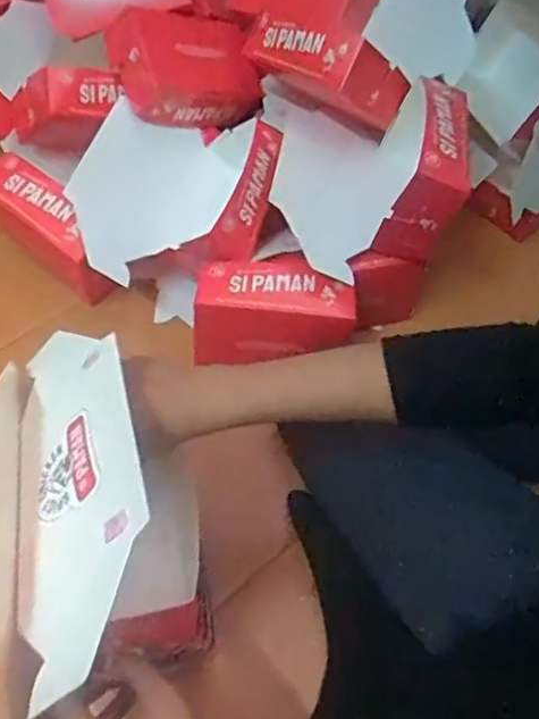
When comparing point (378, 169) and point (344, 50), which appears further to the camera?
point (378, 169)

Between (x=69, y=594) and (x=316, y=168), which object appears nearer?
(x=69, y=594)

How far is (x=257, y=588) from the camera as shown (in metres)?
0.65

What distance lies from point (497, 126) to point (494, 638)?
842mm

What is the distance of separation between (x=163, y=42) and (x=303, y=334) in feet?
1.32

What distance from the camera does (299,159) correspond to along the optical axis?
0.86m

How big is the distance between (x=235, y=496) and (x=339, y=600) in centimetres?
22.6

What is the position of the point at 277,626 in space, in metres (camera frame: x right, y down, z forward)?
(0.007, 0.245, 0.623)

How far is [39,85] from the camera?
2.519 feet

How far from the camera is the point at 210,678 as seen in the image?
59.6 cm

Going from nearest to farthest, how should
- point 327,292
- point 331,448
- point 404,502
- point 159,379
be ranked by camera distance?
point 159,379 < point 404,502 < point 331,448 < point 327,292

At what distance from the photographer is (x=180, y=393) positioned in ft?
1.54

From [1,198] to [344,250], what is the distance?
471 mm

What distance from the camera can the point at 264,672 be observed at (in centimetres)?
60.2

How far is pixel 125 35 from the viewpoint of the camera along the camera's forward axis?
0.76m

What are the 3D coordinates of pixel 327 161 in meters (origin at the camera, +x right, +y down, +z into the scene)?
(0.078, -0.266, 0.858)

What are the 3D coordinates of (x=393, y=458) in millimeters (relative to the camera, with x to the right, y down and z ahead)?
(109, 85, 580)

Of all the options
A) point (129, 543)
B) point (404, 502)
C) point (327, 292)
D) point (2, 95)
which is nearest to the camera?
point (129, 543)

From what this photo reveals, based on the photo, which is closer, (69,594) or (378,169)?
(69,594)

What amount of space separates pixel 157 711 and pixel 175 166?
633mm

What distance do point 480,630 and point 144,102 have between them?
0.67m

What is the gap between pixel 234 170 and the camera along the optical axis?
85.8 cm

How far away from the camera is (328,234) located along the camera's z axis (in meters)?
0.94
